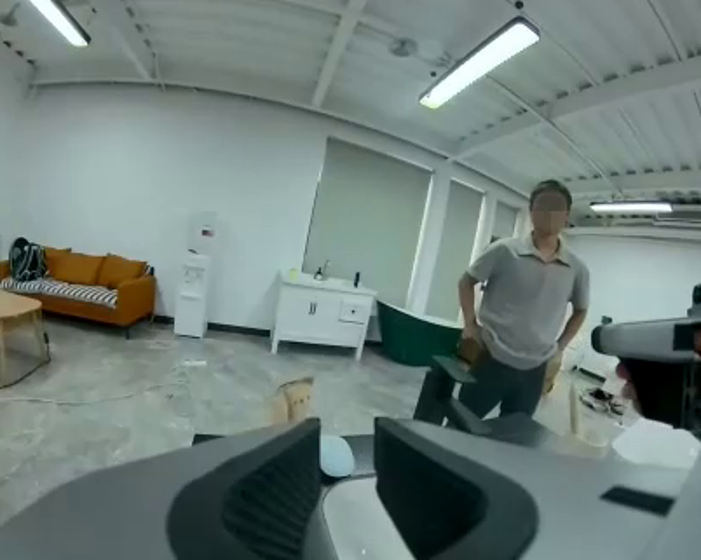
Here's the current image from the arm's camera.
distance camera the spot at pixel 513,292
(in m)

1.038 m

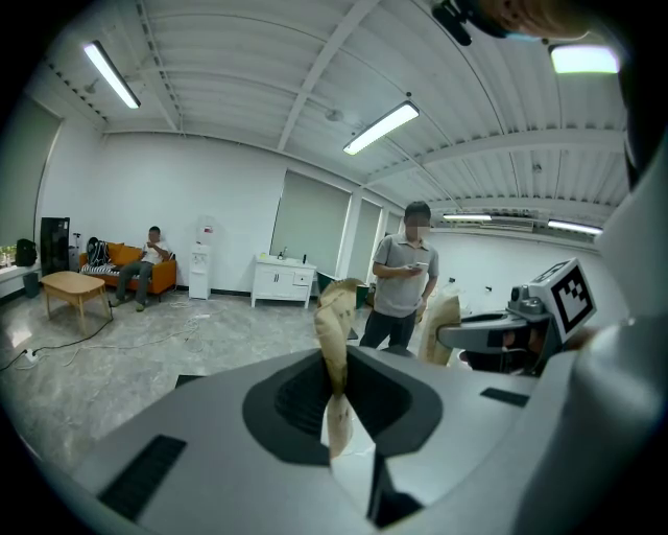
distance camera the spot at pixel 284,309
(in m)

2.500 m

